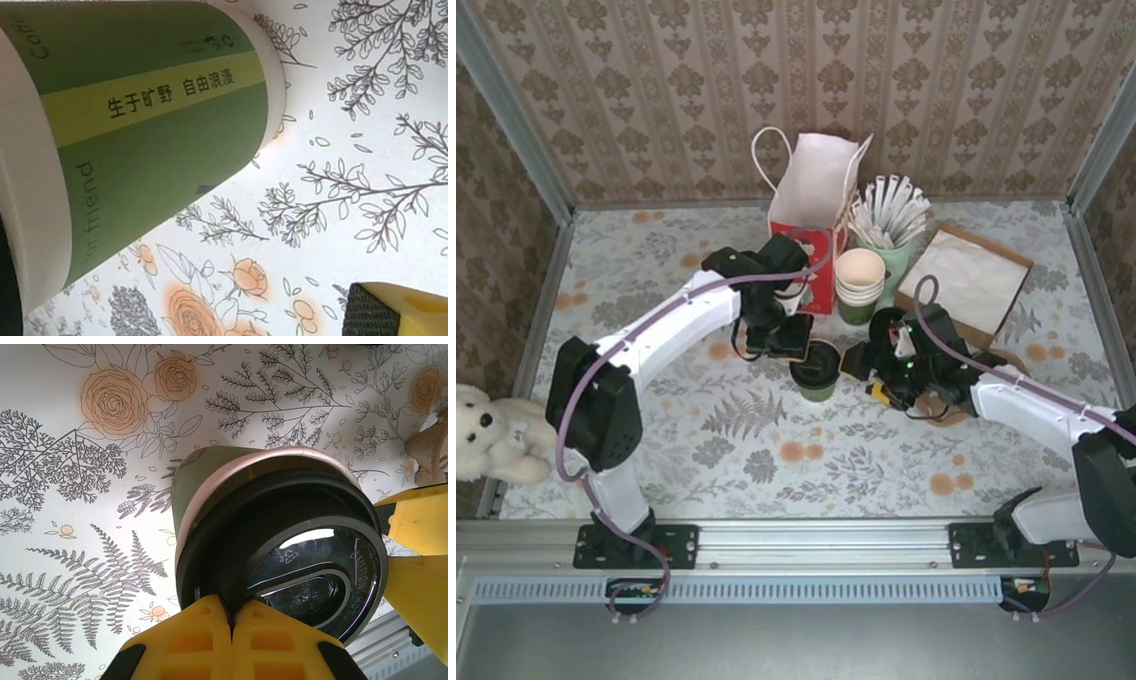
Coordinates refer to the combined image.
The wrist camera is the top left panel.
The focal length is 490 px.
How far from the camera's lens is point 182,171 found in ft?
0.435

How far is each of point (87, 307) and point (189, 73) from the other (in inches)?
10.09

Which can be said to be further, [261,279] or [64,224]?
[261,279]

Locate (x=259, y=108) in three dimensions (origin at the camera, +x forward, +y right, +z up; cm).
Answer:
(15.9, 1.1, 1.9)

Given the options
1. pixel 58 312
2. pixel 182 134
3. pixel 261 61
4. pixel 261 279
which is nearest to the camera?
pixel 182 134

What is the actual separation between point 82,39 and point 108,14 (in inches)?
0.73

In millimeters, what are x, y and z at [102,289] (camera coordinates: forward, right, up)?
(317, -78, -78)

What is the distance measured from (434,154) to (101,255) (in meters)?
0.096

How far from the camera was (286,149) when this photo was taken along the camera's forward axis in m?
0.181

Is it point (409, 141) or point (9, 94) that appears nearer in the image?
point (9, 94)

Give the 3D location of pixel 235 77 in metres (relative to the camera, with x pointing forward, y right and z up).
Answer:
(0.147, 0.003, 0.027)

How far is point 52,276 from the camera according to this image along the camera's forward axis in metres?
0.106

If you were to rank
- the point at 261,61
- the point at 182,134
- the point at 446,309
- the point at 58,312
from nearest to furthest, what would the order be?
the point at 446,309
the point at 182,134
the point at 261,61
the point at 58,312

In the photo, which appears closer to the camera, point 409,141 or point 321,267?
point 409,141

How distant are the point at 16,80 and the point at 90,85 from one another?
0.67 inches

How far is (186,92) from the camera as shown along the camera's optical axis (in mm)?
129

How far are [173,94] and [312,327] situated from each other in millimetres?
120

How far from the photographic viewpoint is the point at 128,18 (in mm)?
128

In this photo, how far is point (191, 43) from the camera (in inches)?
5.39

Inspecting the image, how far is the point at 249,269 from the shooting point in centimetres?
21.5

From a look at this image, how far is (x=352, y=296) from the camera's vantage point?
98mm

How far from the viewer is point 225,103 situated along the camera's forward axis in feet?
0.467

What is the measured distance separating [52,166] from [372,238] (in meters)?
0.112
